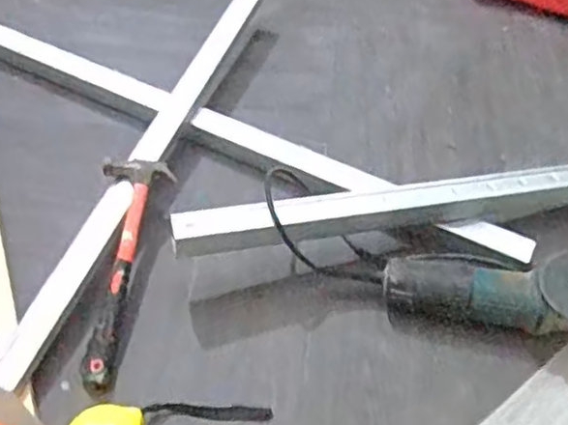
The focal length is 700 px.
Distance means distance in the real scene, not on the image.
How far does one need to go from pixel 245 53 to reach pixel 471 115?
14.82 inches

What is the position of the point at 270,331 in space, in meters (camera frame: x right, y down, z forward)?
(-0.015, 0.139, 0.823)

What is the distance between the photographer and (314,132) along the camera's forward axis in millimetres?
1050

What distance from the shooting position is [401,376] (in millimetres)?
790

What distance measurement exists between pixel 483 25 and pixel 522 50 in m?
0.078

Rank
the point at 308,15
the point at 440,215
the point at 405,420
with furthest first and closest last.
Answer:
the point at 308,15 > the point at 440,215 > the point at 405,420

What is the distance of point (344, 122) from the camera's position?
3.434ft

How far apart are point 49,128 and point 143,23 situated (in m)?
0.256

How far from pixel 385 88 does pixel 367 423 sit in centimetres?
51.8

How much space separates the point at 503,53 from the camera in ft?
3.680

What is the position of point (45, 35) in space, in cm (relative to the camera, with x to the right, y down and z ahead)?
(-39.4, -29.5, 117.3)

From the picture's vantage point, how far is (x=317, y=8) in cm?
120.7

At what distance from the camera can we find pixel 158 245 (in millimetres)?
858

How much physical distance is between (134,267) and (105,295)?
4.6 centimetres

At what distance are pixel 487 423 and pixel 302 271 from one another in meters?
0.272

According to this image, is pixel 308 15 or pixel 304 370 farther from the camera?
pixel 308 15

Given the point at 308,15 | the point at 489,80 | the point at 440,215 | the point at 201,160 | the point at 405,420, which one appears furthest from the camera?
the point at 308,15

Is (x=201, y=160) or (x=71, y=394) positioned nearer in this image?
(x=71, y=394)

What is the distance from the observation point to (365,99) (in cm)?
105.9

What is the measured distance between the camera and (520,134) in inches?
40.92

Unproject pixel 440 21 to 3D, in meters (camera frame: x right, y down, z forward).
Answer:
(0.259, -0.316, 1.147)

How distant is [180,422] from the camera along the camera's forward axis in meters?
0.761

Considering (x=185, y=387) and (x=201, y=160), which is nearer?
(x=185, y=387)
